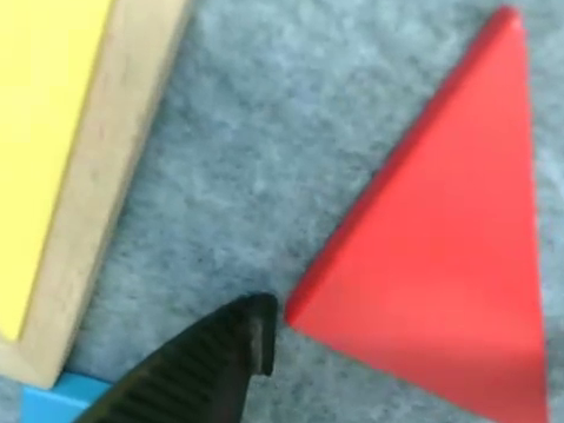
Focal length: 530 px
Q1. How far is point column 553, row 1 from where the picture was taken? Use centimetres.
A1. approx. 7.9 cm

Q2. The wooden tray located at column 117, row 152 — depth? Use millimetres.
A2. approx. 89 mm

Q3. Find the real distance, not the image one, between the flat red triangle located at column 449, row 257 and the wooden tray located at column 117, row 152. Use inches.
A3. approx. 2.4 in

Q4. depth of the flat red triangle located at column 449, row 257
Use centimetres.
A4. approx. 9.6 cm

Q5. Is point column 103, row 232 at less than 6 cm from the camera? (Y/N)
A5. N

